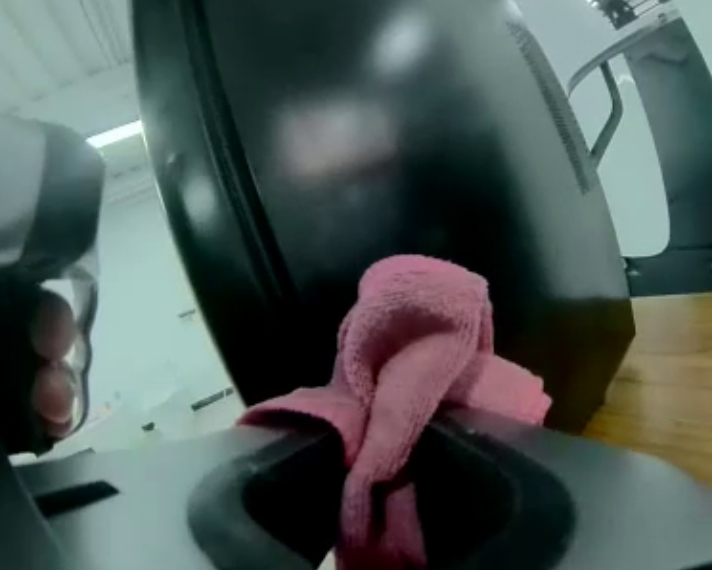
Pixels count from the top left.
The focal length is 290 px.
Input: What's the depth of point (167, 423) in this frame? Give it in m. Tell me briefly.
Output: 2.45m, roughly.
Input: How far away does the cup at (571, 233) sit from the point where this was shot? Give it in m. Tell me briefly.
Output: No cup in view, so I can't say.
